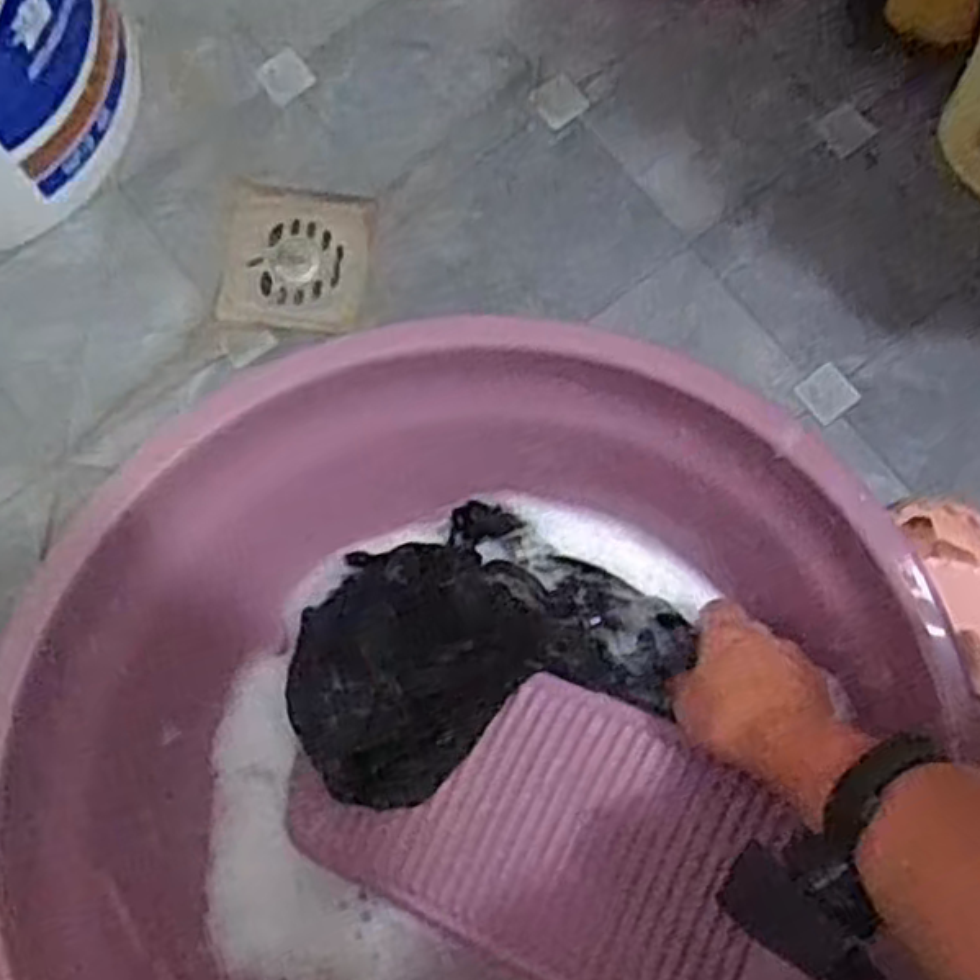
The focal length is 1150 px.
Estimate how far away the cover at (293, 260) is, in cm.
81.5
